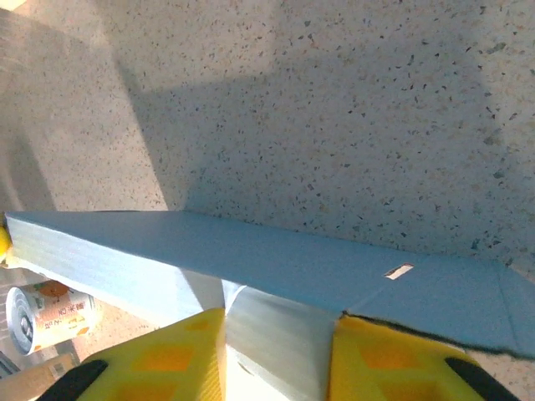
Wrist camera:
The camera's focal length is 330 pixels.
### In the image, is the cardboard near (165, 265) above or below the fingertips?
above

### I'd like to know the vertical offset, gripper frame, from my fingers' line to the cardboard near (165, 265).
up: 0.004 m

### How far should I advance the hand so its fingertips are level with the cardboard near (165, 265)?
0.022 m

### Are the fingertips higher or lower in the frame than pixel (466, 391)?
higher

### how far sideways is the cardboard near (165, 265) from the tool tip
left: 0.037 m

